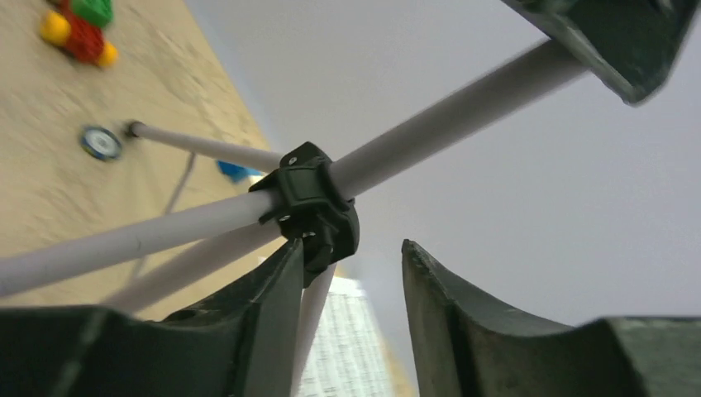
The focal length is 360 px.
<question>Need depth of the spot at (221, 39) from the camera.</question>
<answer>Looks like 66.8 cm.</answer>
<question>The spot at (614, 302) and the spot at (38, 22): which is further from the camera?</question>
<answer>Farther: the spot at (614, 302)</answer>
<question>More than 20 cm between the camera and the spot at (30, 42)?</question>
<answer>Yep</answer>
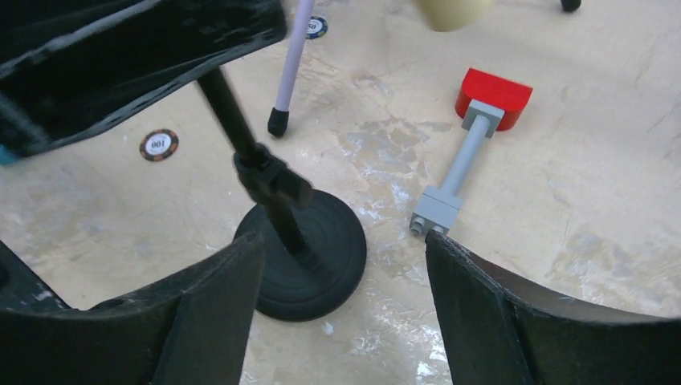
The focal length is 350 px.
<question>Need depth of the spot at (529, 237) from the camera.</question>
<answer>Looks like 29.6 cm.</answer>
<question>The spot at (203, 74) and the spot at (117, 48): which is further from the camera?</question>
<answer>Farther: the spot at (203, 74)</answer>
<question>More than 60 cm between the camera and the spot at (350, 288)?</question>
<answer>Nope</answer>
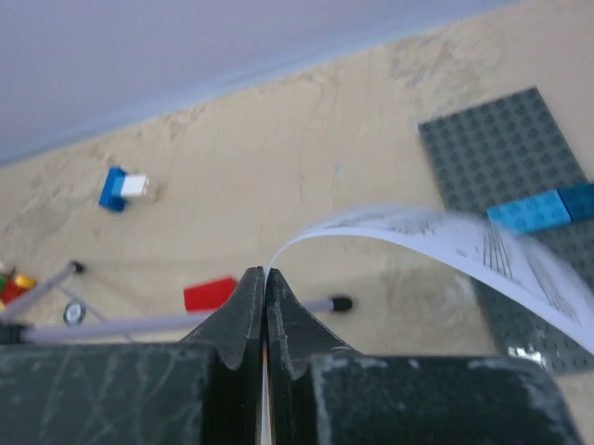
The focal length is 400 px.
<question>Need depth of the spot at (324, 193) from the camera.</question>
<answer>Looks like 51.1 cm.</answer>
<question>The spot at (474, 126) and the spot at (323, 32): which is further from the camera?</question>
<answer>Farther: the spot at (323, 32)</answer>
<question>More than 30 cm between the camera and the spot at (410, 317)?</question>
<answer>Yep</answer>
